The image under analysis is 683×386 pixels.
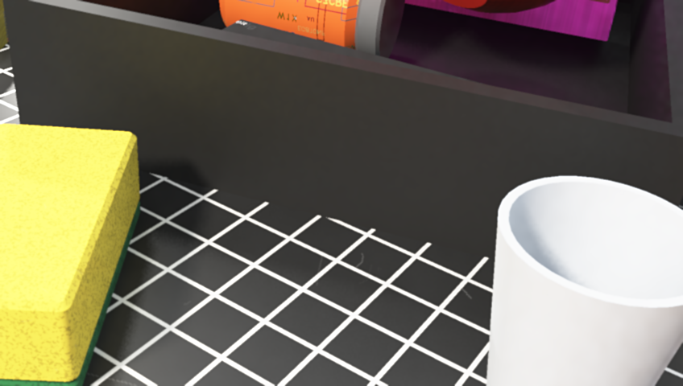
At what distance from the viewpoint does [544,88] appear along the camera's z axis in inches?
20.04

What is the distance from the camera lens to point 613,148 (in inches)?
12.48

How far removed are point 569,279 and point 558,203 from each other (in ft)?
0.10

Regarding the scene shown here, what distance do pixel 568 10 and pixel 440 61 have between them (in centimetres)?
9.1

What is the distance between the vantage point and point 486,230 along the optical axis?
35.2 cm

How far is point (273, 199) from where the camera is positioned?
0.38m

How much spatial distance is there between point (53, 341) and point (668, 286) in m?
0.20

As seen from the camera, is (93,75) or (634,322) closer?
(634,322)

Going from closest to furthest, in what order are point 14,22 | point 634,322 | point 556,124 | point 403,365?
point 634,322, point 403,365, point 556,124, point 14,22

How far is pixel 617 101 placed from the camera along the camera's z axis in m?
0.50

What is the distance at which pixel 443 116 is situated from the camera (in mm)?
332

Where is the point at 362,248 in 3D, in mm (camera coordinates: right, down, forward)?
(9, 24, 357)

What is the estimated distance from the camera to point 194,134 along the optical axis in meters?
0.37

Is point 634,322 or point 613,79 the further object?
point 613,79

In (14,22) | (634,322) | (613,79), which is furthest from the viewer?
(613,79)

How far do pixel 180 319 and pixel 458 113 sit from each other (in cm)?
13.5

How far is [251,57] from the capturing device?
345 millimetres

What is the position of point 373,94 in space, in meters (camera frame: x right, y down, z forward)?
(0.013, -0.040, 0.337)

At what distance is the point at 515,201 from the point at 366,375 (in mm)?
85

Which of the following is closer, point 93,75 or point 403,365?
point 403,365

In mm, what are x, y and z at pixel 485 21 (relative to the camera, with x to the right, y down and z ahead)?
(105, -126, 602)

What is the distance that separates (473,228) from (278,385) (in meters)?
0.12

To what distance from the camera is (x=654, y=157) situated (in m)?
0.31
